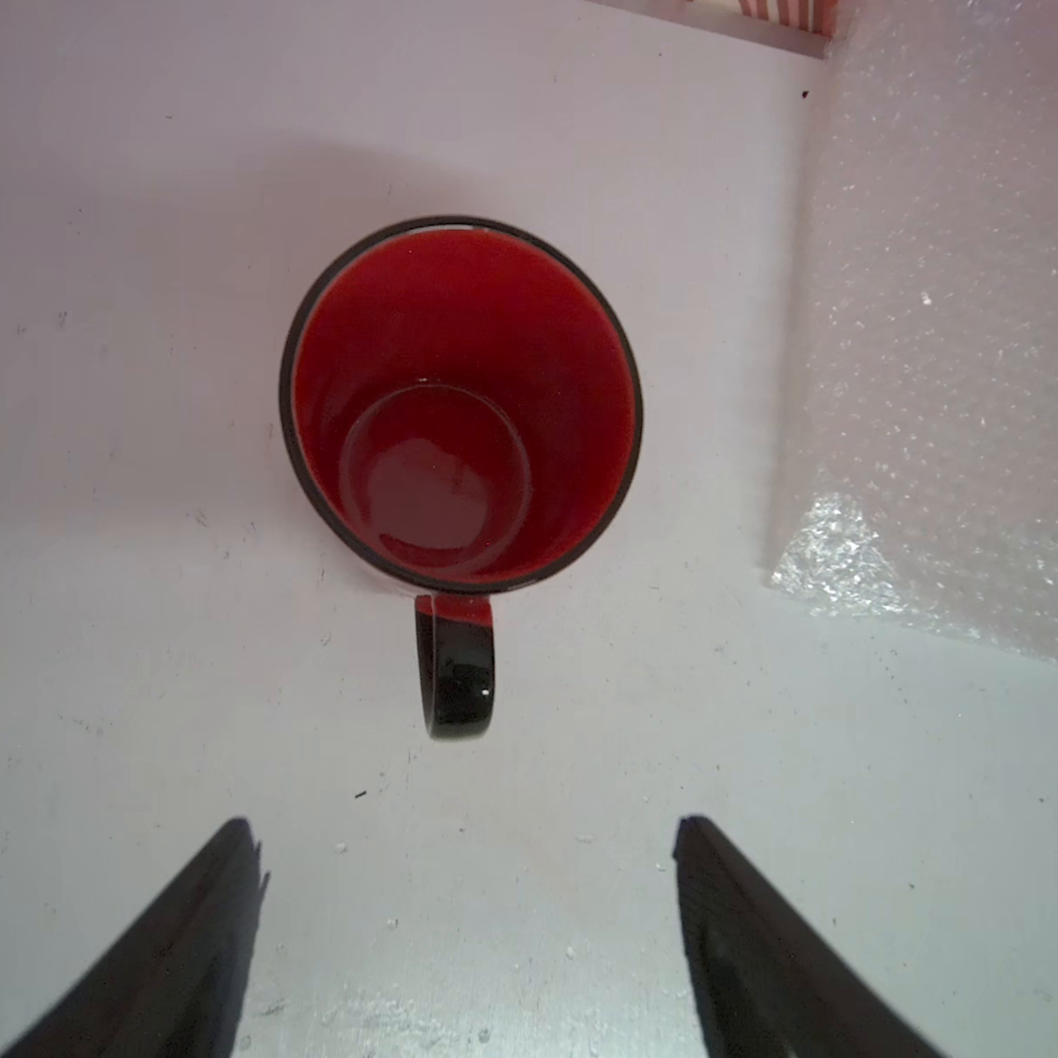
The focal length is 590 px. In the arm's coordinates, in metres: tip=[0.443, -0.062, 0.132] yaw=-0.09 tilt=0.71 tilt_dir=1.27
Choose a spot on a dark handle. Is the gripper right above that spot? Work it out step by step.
Dark handle: pixel (458, 674)
Spot straight below the gripper: (402, 754)
Offset right in the picture ~ 0.007 m
Offset up in the picture ~ 0.027 m
Picture right, in the arm's axes = (cos(yaw), sin(yaw)) = (cos(-0.09), sin(-0.09)) = (0.996, -0.090)
Picture up, in the arm's axes = (-sin(yaw), cos(yaw)) = (0.090, 0.996)
Move = offset right * picture right + offset up * picture up = 0.007 * (0.996, -0.090) + 0.027 * (0.090, 0.996) = (0.009, 0.026) m
Goal = tip + move = (0.443, -0.062) + (0.009, 0.026) = (0.452, -0.036) m
Distance to move = sqrt(0.009**2 + 0.026**2) = 0.028 m
Lined up (within 0.02 m)? 0.028 >= 0.02, so no
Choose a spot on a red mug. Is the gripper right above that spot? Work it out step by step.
Red mug: pixel (463, 404)
Spot straight below the gripper: (402, 754)
Offset right in the picture ~ 0.020 m
Offset up in the picture ~ 0.119 m
Picture right, in the arm's axes = (cos(yaw), sin(yaw)) = (cos(-0.09), sin(-0.09)) = (0.996, -0.090)
Picture up, in the arm's axes = (-sin(yaw), cos(yaw)) = (0.090, 0.996)
Move = offset right * picture right + offset up * picture up = 0.020 * (0.996, -0.090) + 0.119 * (0.090, 0.996) = (0.031, 0.117) m
Goal = tip + move = (0.443, -0.062) + (0.031, 0.117) = (0.474, 0.055) m
Distance to move = sqrt(0.031**2 + 0.117**2) = 0.121 m
Lined up (within 0.02 m)? 0.121 >= 0.02, so no
